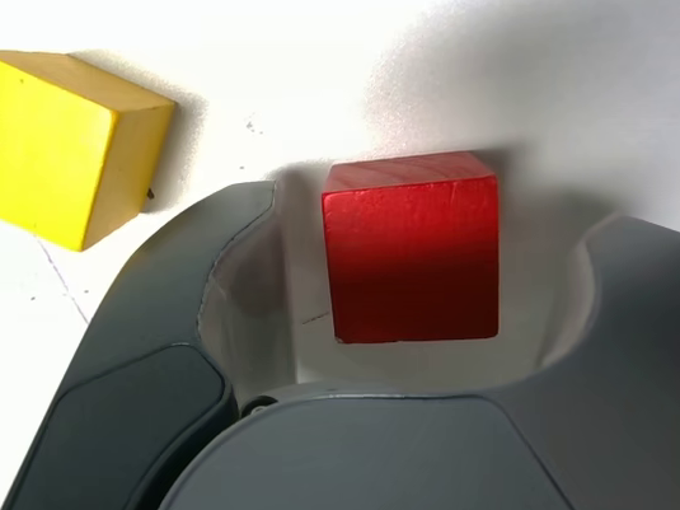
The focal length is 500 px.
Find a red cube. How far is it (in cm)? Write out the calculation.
Location: (412, 248)
Edge pixels: (325, 252), (498, 244)
Size in the image = sqrt((498 - 325)^2 + (252 - 244)^2) = 173 px
True size ≈ 3.9 cm
Distance from the camera = focal length * true size / size in the image = 500 * 3.9 / 173 = 11.3 cm
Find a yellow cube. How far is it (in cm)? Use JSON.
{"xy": [54, 145], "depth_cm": 12.3}
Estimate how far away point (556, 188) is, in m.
0.144
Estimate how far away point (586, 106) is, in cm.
13.6
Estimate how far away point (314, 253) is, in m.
0.163
